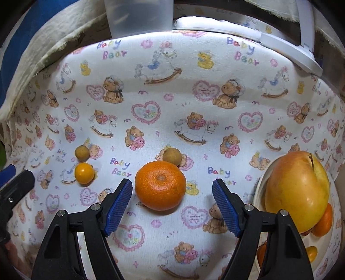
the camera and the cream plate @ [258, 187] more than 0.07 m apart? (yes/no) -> Yes.
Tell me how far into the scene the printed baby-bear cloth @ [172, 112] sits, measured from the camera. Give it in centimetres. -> The depth is 15.3 cm.
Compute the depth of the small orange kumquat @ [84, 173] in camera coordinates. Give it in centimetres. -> I'd estimate 13.6 cm.
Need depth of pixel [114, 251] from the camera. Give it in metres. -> Its depth is about 0.097 m.
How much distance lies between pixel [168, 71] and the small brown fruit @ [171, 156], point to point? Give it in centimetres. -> That's roughly 9.5 cm.
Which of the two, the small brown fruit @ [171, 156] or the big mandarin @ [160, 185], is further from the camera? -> The small brown fruit, I'd say.
